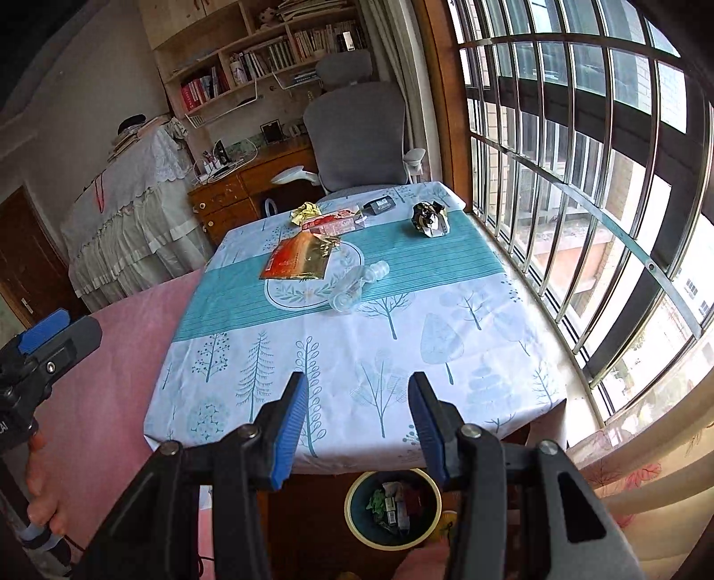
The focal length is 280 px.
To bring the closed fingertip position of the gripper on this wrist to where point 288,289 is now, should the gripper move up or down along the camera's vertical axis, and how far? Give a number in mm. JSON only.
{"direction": "up", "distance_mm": 66}

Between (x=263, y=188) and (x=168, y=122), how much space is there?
2.672ft

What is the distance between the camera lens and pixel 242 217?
4.488ft

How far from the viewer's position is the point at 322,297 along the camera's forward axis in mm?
456

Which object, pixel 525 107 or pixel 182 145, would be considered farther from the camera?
pixel 182 145

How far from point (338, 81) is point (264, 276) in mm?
1078

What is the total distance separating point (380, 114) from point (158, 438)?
125.2 centimetres

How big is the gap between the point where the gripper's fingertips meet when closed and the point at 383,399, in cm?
19.7

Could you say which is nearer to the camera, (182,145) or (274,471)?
(274,471)

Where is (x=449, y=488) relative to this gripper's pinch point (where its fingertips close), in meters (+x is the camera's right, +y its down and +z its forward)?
(0.025, 0.015, -0.067)

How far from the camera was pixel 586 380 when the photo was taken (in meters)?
0.499

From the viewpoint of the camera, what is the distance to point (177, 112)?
1.020m

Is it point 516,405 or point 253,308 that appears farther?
point 253,308

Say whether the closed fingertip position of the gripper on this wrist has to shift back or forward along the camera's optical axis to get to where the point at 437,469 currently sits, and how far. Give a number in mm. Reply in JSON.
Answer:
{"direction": "back", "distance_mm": 62}

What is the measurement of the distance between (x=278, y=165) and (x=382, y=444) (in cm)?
129.6

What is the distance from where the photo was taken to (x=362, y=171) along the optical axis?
1.120 metres

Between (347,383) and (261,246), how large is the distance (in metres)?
0.440

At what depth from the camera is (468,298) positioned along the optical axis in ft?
1.251

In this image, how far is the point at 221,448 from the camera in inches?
2.59

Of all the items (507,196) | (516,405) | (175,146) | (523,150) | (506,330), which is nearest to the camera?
(516,405)

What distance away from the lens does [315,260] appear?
0.506 meters

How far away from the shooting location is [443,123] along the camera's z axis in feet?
2.876

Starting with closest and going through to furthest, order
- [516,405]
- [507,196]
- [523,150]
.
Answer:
1. [516,405]
2. [523,150]
3. [507,196]

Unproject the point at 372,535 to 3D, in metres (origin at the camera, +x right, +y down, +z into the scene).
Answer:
(0.042, 0.612, 0.538)

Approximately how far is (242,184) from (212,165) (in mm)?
318

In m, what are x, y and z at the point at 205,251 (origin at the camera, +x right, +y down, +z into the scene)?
(-0.927, -0.334, 1.465)

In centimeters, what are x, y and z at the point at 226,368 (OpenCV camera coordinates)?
(-20.7, 9.9, 39.2)
